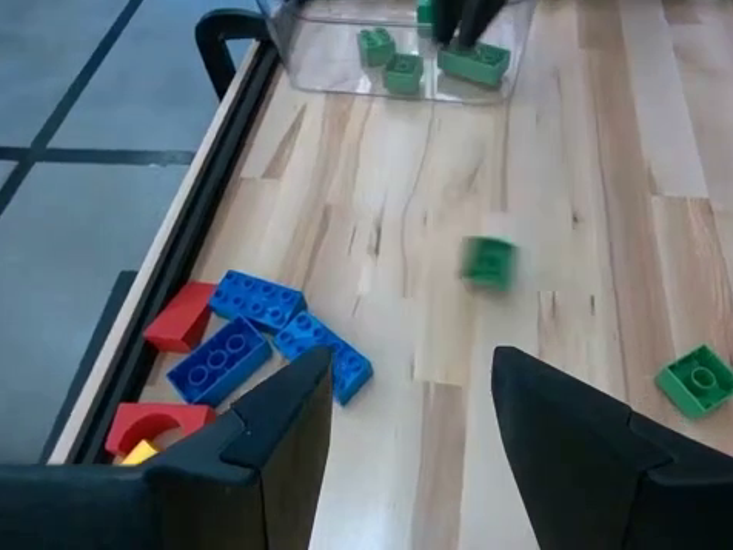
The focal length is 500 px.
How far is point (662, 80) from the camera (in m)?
0.46
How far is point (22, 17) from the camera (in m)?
2.38
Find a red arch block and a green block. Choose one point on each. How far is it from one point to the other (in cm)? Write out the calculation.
Red arch block: pixel (142, 419), depth: about 31.1 cm
Green block: pixel (699, 382), depth: about 29.9 cm
Offset across the image: about 34.3 cm
Depth offset = 31.1 - 29.9 = 1.2 cm
Distance = sqrt(offset across the image^2 + depth offset^2) = sqrt(34.3^2 + 1.2^2) = 34.3 cm
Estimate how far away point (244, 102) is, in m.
0.49
